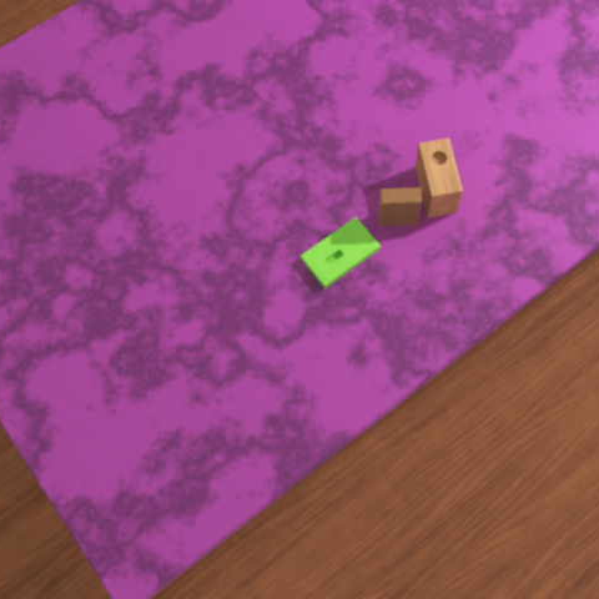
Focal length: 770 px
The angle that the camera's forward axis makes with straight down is 18 degrees.
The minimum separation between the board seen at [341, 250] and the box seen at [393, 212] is 1.5 centimeters.
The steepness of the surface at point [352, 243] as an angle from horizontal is 0 degrees.
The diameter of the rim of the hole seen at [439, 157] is 1.6 centimeters.
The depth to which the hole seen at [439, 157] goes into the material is 0.7 centimeters.
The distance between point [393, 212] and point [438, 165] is 6.5 centimeters.
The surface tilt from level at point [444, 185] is 0 degrees.
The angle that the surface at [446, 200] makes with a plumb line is 1 degree.
